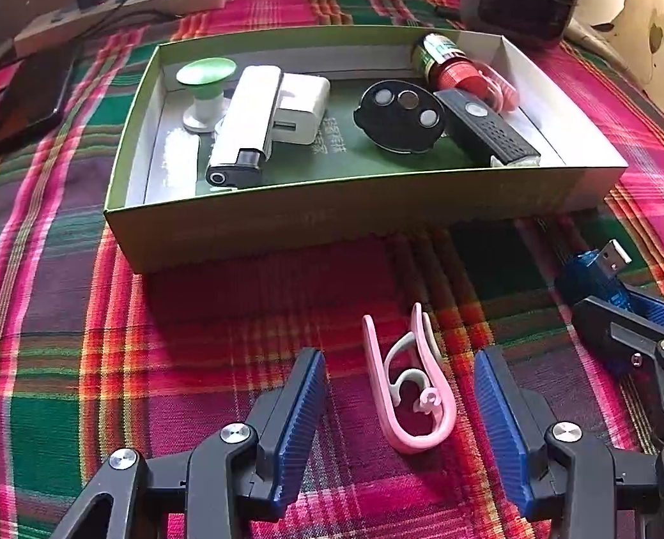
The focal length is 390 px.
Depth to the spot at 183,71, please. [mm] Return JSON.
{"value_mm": 182}
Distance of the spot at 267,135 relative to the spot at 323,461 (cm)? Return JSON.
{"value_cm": 12.7}
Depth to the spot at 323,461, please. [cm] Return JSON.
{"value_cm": 11.5}
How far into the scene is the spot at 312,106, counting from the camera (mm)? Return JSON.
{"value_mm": 181}
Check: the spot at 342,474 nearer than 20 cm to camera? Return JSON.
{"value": true}
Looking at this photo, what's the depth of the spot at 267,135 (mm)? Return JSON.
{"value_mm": 158}
